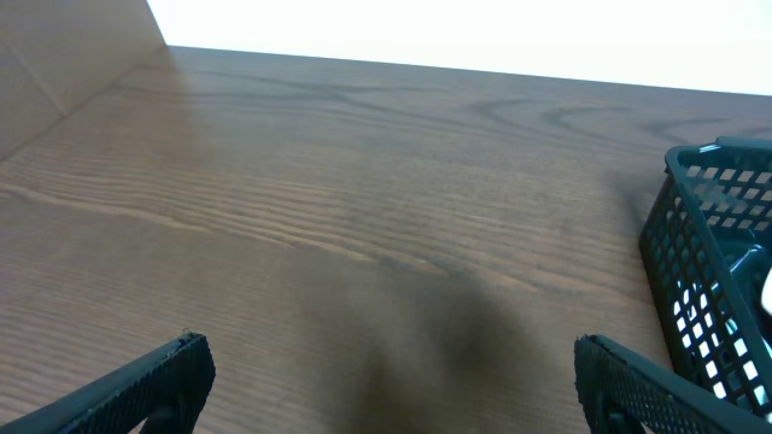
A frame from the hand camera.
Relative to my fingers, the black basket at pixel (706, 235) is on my right.
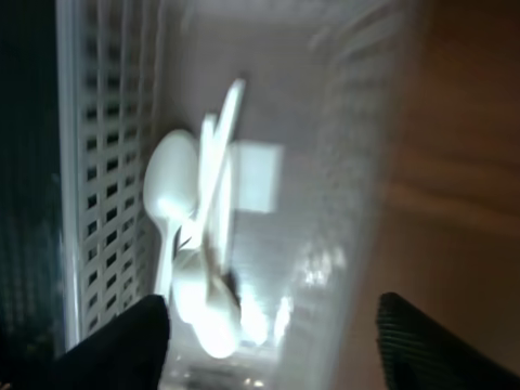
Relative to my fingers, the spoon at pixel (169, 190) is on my left.
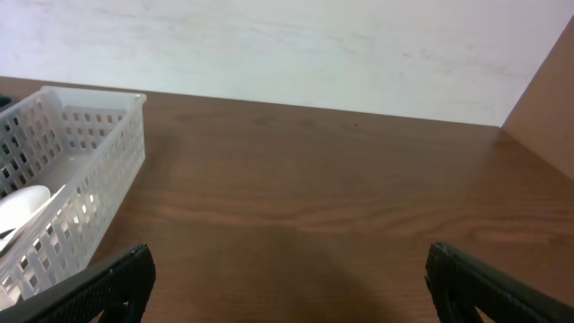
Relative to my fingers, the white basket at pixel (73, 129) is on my left.
